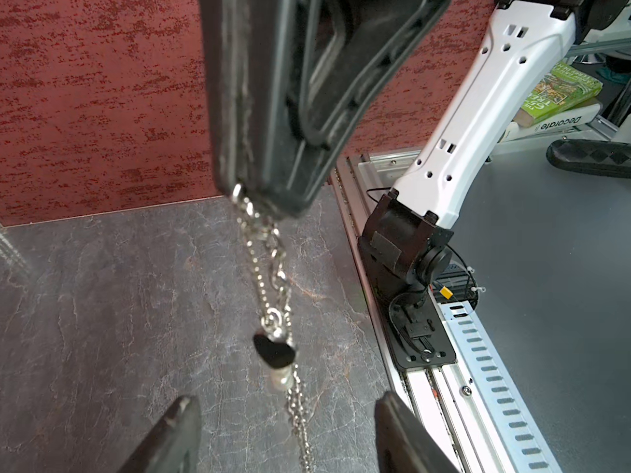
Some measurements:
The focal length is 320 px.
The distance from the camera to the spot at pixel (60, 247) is 21.3 inches.
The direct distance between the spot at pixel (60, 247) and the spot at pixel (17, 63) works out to 11.1 inches.
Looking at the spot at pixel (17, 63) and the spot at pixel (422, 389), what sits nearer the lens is the spot at pixel (422, 389).
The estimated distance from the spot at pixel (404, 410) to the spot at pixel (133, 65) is 23.3 inches.
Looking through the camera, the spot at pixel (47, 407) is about 14.7 inches away.
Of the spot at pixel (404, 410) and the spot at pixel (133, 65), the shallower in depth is the spot at pixel (404, 410).
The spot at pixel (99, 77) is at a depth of 19.4 inches.
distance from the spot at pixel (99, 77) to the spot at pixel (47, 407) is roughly 17.8 inches
